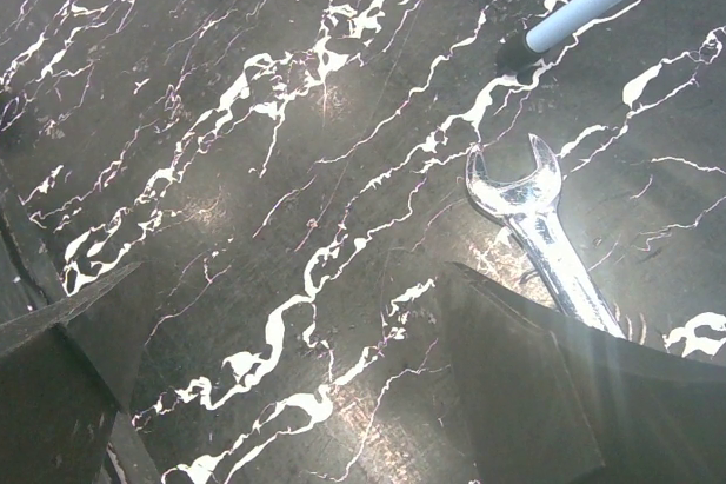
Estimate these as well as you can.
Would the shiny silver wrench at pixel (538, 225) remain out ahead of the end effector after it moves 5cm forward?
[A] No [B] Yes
B
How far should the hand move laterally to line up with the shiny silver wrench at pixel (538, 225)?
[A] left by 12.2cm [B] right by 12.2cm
B
